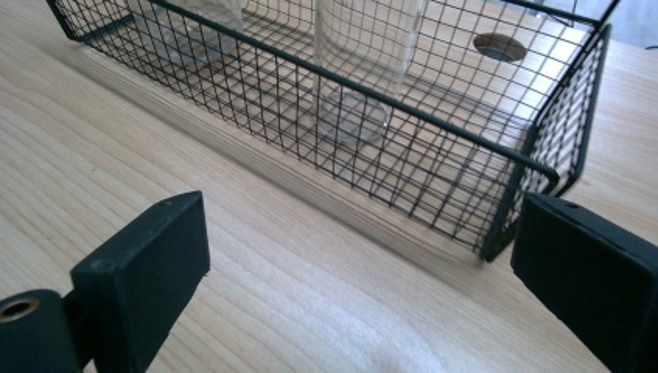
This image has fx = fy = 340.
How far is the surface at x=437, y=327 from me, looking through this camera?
About 0.167 m

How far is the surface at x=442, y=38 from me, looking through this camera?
About 0.328 m

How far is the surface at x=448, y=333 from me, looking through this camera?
About 0.165 m

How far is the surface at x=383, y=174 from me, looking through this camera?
About 0.223 m

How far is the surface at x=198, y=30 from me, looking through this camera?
About 0.241 m

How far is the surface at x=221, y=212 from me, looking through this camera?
About 0.201 m

